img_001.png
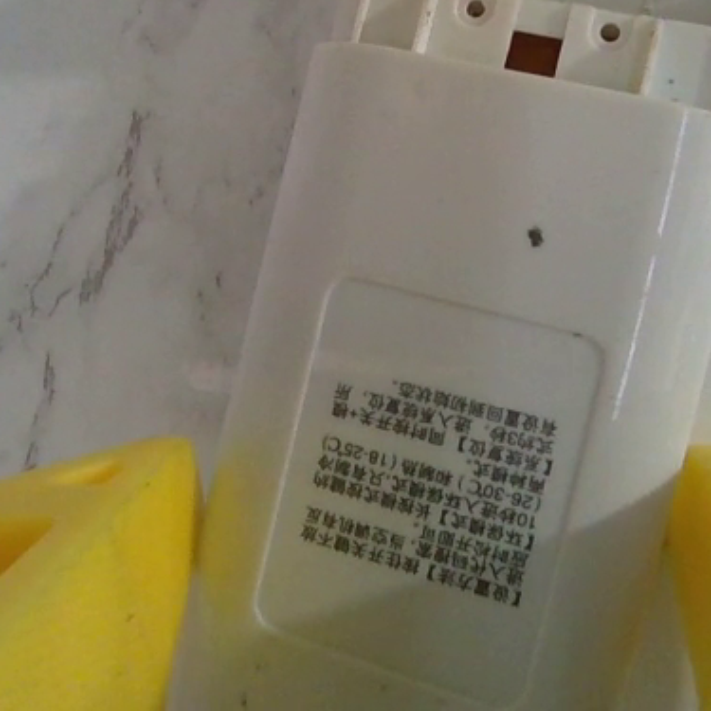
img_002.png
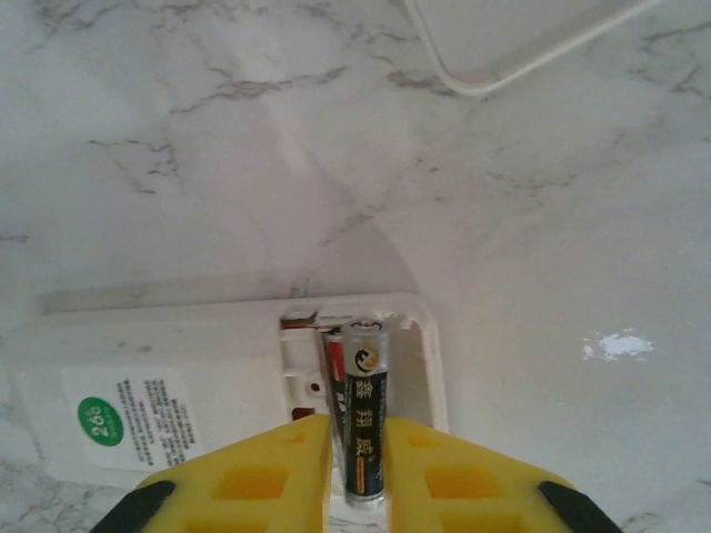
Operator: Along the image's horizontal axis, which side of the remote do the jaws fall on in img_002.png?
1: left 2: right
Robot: 2
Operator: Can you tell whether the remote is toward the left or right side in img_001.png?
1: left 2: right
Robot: 2
